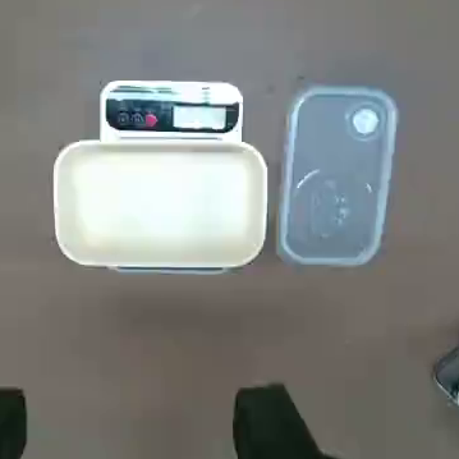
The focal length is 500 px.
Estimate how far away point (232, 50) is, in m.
0.519
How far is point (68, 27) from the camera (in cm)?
52.1
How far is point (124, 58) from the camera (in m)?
0.525
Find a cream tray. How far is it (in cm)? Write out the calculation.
Pixel: (161, 202)
Endpoints: (55, 204), (266, 204)
Span in pixels = 266 − 55 = 211 px
Physical span ≈ 19.9 cm
Depth = focal length × physical span / span in pixels = 500 × 19.9 / 211 = 47.2 cm
